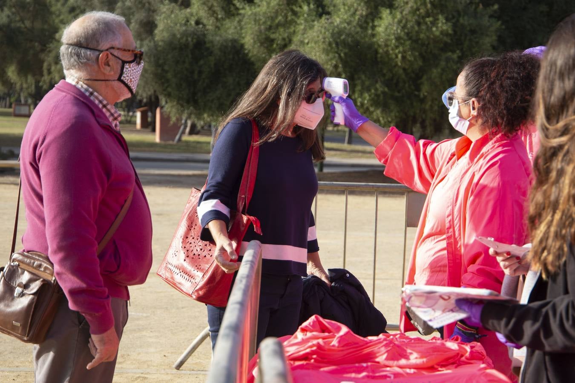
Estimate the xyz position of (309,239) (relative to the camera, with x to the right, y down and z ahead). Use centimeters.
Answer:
(11, 25, 341)

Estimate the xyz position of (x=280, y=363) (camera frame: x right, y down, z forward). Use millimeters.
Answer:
(-13, 307, 1187)

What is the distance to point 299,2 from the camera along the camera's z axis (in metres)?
17.9

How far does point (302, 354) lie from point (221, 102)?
1700cm

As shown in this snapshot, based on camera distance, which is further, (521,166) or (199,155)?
(199,155)

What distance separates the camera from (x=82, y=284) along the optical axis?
2223 mm

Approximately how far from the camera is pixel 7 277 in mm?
2424

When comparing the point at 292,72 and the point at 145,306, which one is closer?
the point at 292,72

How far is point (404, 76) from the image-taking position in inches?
665

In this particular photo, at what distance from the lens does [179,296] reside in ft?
22.1

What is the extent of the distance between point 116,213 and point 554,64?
1563mm

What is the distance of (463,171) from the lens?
298cm

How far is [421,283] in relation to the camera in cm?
300

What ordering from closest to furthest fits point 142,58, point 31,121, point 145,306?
point 31,121 → point 142,58 → point 145,306

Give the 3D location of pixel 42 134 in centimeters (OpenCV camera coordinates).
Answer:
(-83, -19, 227)

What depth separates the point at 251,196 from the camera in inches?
115

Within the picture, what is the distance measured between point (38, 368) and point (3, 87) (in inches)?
1529

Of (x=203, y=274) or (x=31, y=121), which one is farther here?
(x=203, y=274)

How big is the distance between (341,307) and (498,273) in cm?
87

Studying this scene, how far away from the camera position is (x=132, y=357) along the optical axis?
494 cm

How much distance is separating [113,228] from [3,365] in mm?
2808

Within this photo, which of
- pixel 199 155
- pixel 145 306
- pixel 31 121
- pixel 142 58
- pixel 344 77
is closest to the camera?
pixel 31 121

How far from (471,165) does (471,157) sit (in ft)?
0.26
